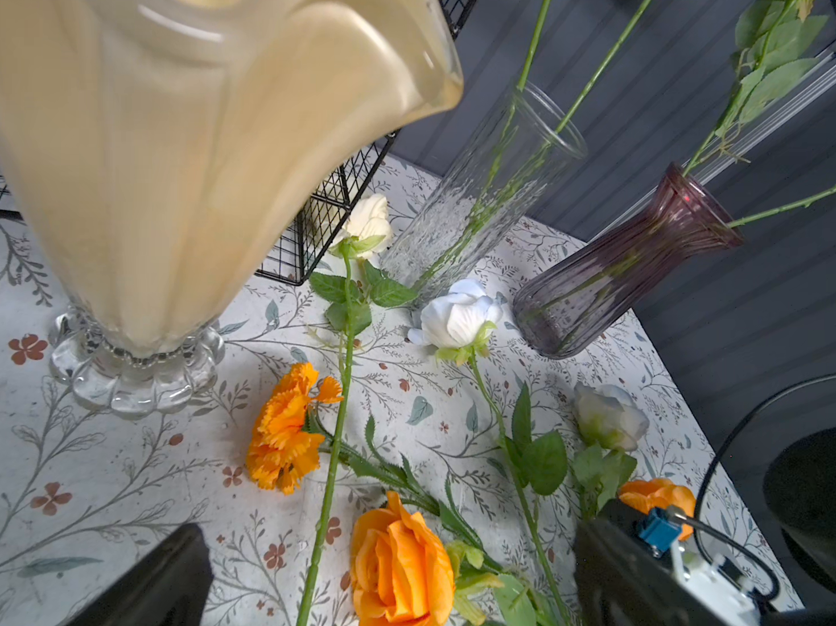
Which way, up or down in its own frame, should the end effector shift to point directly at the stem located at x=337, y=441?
down
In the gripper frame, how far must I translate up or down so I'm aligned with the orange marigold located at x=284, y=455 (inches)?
2.8 in down
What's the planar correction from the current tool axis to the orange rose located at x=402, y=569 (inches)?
0.3 in right, 3.6 in down
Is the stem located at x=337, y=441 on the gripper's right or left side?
left
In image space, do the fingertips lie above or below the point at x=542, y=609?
above
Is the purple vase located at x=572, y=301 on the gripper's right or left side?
right
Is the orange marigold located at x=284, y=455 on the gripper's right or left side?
left
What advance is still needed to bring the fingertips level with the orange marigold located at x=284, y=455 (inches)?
~3.9 in
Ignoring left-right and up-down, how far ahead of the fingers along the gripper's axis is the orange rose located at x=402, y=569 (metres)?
~0.051 m
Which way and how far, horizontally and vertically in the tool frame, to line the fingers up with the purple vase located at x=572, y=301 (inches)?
8.4 in right, 3.5 in down
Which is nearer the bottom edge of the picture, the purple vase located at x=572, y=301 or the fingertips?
the fingertips
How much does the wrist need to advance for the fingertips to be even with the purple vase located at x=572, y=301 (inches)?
~13.4 in
